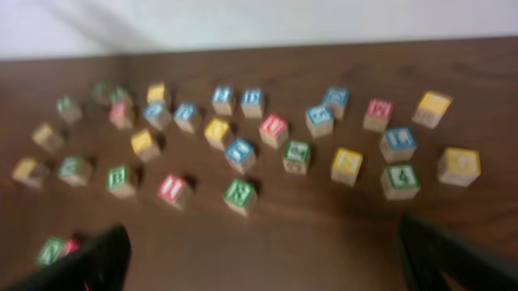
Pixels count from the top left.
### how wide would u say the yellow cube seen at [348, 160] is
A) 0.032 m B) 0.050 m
A)

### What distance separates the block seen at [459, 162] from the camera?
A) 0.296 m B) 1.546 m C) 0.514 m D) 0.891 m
A)

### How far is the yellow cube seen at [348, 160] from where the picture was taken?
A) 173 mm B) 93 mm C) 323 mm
C)

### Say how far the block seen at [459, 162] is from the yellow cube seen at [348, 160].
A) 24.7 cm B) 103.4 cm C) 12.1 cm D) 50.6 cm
C)

